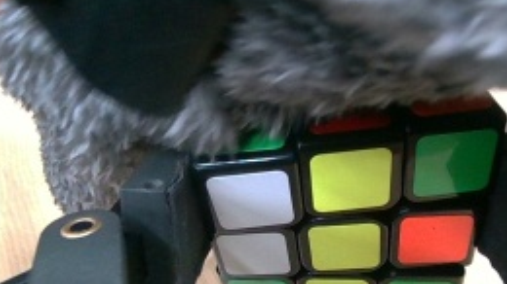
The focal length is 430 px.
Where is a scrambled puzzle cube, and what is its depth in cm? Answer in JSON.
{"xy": [346, 201], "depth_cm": 10.1}
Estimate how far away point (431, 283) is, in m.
0.111
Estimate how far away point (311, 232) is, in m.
0.106
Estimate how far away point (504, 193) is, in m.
0.098
